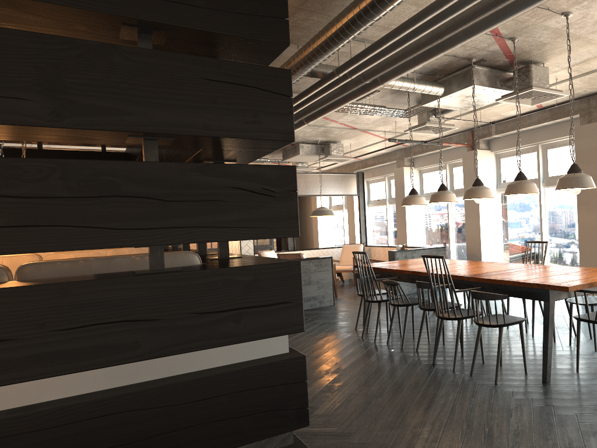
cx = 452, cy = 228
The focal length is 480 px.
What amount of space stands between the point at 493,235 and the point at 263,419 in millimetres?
7852

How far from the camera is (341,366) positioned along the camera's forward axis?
4.60 metres

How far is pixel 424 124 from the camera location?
696cm

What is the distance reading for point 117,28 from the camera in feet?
5.63

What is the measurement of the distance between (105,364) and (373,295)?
14.0 ft

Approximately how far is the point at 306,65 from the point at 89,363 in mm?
3419

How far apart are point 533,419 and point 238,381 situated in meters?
2.08

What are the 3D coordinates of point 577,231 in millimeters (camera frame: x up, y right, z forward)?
(-50, 2108, 8170)

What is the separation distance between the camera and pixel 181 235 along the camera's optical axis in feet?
5.63

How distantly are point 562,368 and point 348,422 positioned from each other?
1.90m

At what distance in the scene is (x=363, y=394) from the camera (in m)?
3.81

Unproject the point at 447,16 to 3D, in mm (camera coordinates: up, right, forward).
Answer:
(1452, -38, 3310)

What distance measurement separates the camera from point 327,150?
33.3ft

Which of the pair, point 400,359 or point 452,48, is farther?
point 400,359

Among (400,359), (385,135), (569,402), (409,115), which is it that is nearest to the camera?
(569,402)

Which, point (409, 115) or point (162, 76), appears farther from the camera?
point (409, 115)

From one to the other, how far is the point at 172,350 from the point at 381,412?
2003mm

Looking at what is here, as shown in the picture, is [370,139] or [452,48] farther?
[370,139]

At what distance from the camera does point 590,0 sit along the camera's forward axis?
403 centimetres

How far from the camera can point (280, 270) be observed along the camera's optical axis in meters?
1.92

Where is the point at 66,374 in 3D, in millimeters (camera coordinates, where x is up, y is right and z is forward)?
(-455, -1206, 1519)

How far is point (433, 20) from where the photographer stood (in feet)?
11.2

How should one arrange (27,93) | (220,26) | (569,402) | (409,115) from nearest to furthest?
(27,93) → (220,26) → (569,402) → (409,115)
